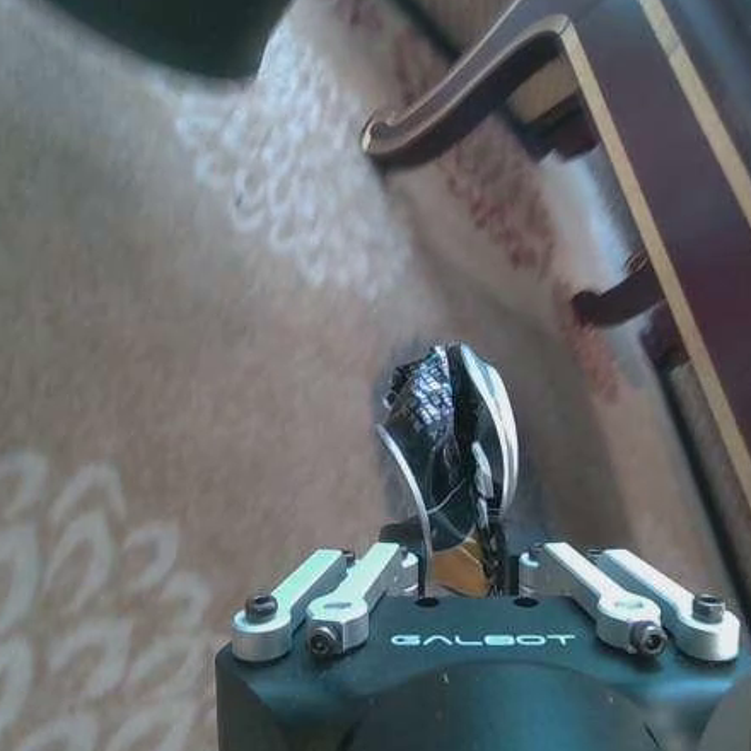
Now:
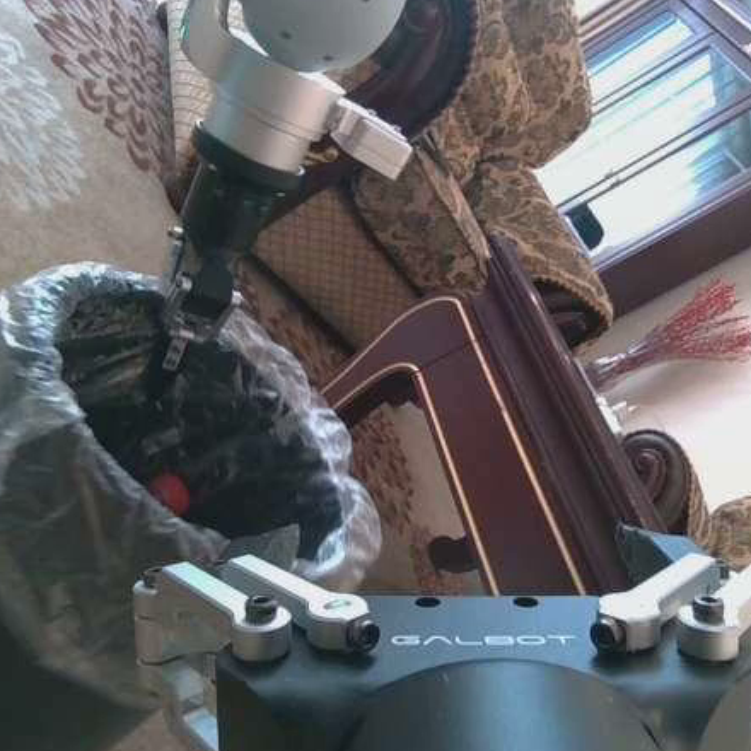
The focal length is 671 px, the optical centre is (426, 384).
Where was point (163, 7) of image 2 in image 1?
out of view
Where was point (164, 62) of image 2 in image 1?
out of view
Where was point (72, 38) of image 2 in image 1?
out of view
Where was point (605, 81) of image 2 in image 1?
out of view
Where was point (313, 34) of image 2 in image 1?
out of view
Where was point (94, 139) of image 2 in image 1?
out of view
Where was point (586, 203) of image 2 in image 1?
out of view
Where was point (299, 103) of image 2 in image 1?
out of view
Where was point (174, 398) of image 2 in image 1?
out of view
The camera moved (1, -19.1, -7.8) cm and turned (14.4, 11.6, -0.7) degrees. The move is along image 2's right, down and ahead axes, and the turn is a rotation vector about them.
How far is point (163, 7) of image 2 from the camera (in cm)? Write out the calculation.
Match in image 1: out of view, so can't triangulate
Depth by eye ~ 170.5 cm
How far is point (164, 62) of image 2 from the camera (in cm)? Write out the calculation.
Match in image 1: out of view, so can't triangulate
Depth by eye ~ 156.7 cm
